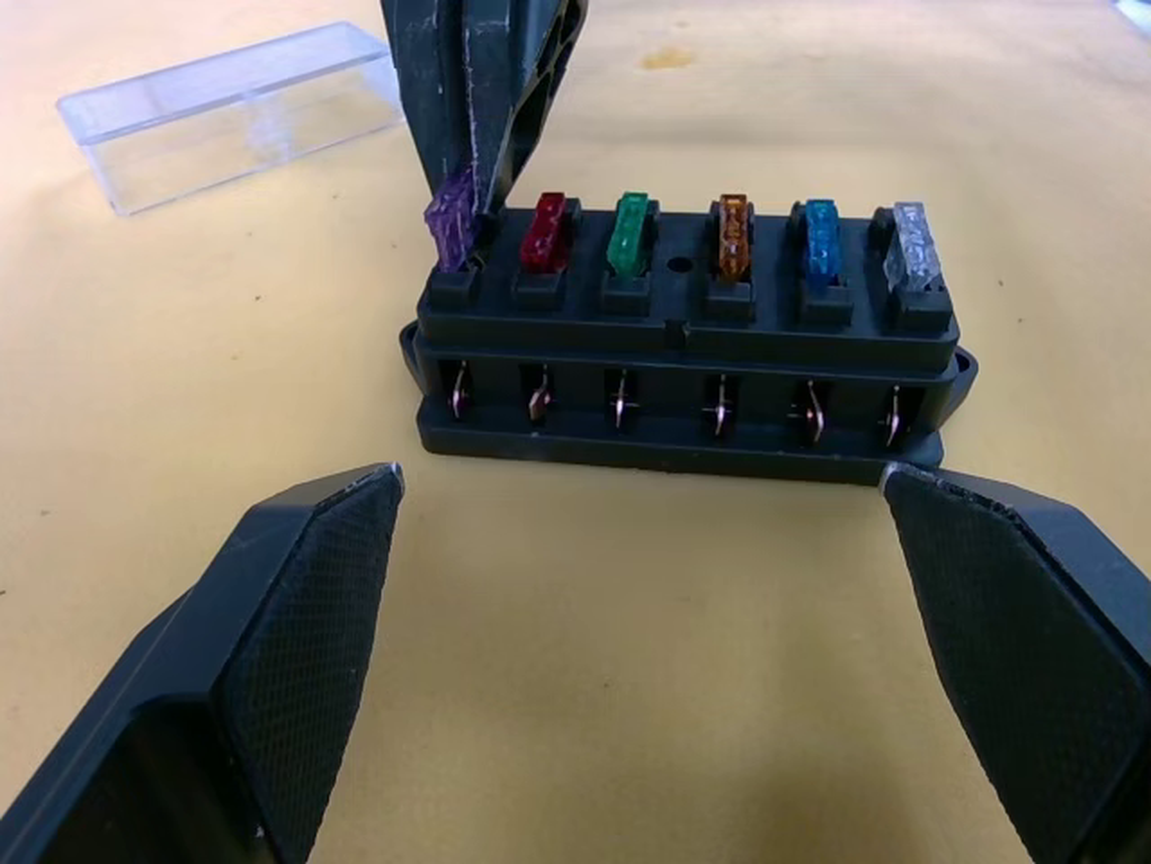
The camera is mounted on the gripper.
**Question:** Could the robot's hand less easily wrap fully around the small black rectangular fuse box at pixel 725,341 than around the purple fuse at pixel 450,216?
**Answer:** Yes.

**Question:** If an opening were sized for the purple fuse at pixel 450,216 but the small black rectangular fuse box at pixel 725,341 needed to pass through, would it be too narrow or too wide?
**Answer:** Too narrow.

